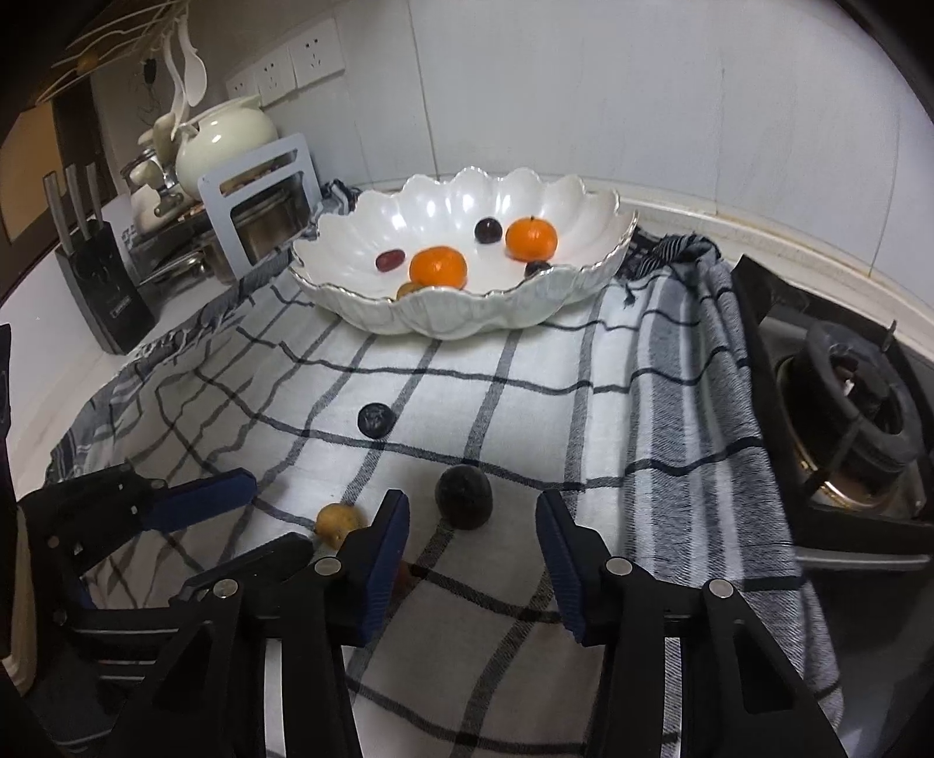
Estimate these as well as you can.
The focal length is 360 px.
Grasp planning: width of the dark glossy fruit at (462, 490)? -> 1.0 inches
what depth is the white scalloped bowl at (335, 267) at -> 11.5 inches
Between the checked cloth at (620, 403) and the dark glossy fruit at (462, 490), which is further from where the shot was taken? -> The checked cloth
